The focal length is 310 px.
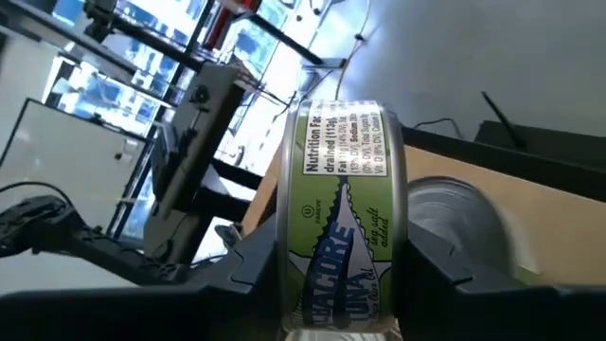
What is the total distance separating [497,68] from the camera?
1.269 m

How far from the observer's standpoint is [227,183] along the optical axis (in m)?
1.387

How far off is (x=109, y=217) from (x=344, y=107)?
10.804 feet

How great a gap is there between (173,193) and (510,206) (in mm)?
823

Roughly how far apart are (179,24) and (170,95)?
65.7 cm

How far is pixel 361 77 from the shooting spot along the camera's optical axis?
204.8 centimetres

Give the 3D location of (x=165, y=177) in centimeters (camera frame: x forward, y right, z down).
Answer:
(86.8, -40.7, 2.0)

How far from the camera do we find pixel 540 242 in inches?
5.87

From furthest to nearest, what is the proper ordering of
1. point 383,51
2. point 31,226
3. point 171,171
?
point 383,51 → point 171,171 → point 31,226

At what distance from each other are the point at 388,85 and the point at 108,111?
2.418 m

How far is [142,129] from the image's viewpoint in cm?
283.4

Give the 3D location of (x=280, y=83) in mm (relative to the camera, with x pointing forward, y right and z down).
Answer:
(3099, -279, -876)

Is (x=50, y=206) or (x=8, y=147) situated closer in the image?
(x=50, y=206)

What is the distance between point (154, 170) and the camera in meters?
0.963

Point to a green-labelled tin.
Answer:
(342, 227)

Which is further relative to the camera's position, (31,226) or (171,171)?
(171,171)

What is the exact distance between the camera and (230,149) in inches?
130.57

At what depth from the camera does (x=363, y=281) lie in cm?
7.9
